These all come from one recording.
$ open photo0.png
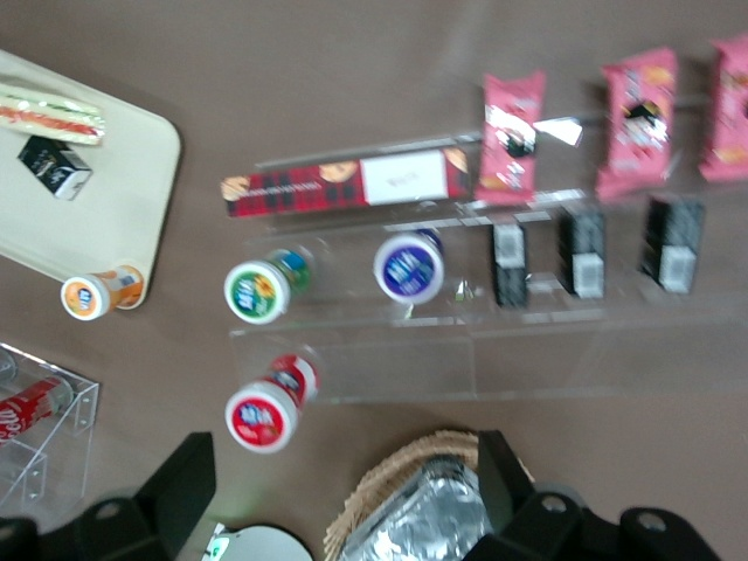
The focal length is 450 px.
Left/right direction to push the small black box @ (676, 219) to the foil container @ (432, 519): left.
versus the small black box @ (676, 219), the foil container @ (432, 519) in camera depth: farther
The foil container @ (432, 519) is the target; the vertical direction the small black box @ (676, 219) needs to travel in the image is down.
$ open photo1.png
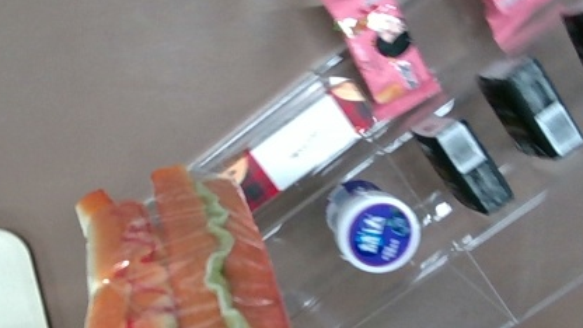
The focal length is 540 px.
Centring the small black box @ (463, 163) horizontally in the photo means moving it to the left.
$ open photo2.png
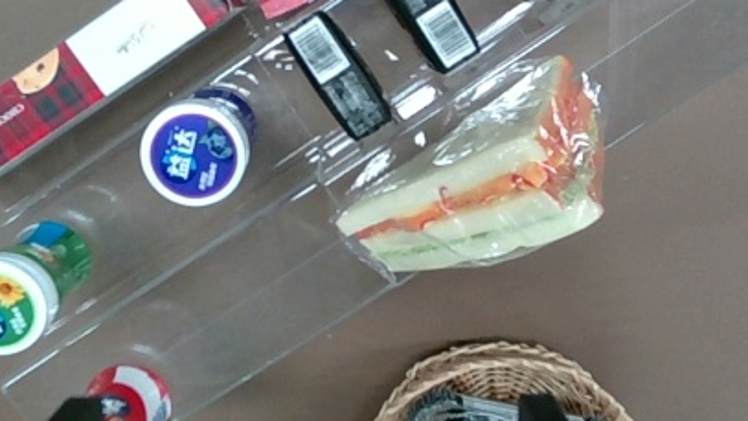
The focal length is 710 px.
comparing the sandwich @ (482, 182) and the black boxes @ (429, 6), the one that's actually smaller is the black boxes.
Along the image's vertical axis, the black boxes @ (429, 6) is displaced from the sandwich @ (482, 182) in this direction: up.
